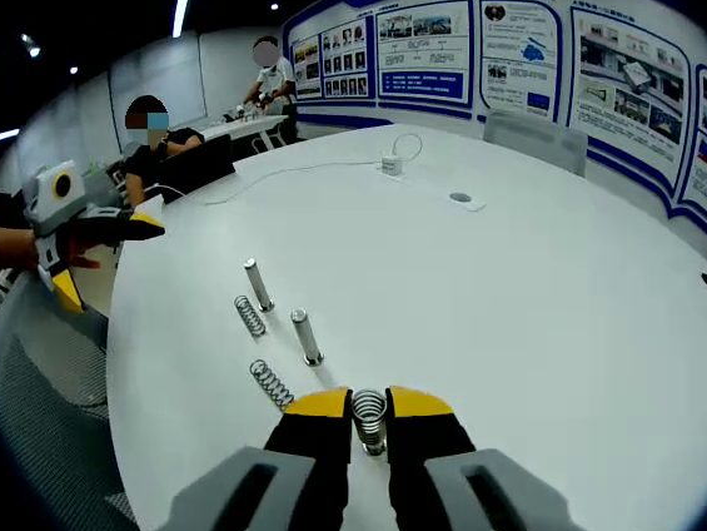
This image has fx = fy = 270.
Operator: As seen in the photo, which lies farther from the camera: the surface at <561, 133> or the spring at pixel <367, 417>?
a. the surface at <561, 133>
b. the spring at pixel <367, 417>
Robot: a.
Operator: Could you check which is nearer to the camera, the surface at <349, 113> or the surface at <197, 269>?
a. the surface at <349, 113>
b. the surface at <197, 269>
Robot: b.
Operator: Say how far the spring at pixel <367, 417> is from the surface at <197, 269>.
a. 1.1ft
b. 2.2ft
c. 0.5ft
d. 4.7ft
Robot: a.
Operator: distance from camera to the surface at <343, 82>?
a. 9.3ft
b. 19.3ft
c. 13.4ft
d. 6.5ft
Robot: a.
